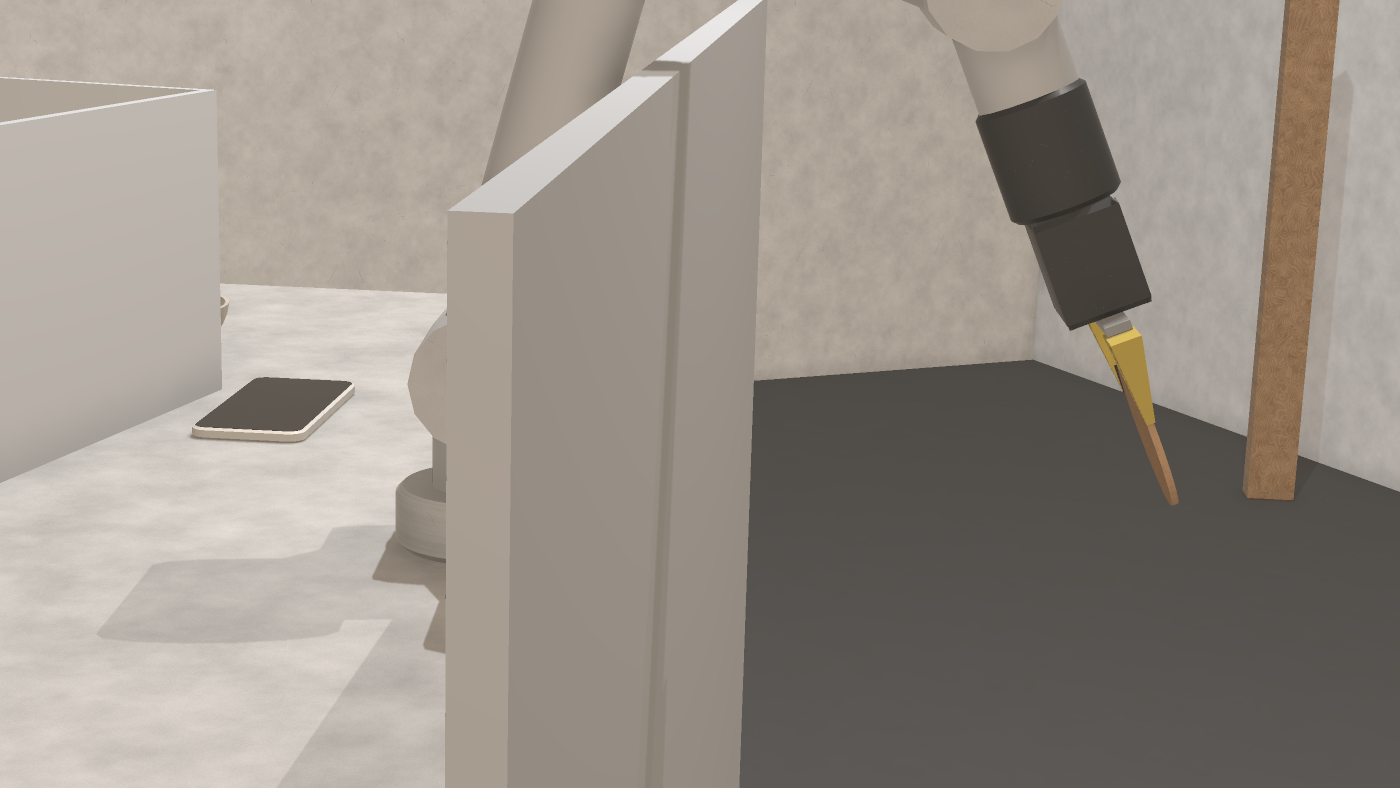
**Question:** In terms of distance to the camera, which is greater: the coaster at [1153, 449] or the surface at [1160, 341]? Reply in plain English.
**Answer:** Comparing the coaster at [1153, 449] with the surface at [1160, 341], the object at greater depth is the surface at [1160, 341].

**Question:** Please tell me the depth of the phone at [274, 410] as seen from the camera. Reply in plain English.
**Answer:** The distance between the lens and the phone at [274, 410] is 1.56m.

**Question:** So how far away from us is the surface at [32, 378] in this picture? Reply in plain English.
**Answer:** The distance from the camera to the surface at [32, 378] is 1.41m.

